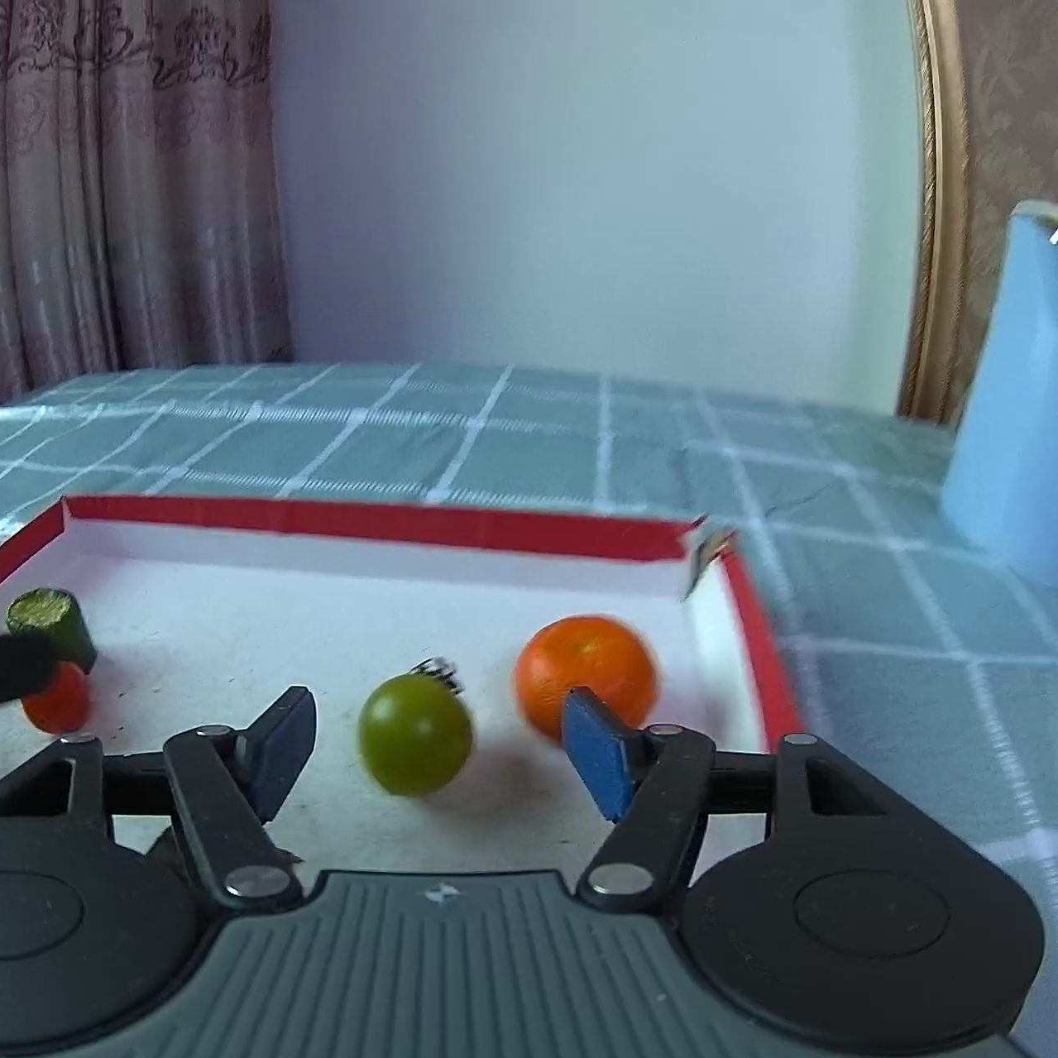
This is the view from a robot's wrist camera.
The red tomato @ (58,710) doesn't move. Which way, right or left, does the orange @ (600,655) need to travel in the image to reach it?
Left.

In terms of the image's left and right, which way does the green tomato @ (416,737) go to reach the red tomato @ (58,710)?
Left.

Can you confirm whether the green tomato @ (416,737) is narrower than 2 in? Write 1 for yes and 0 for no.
1

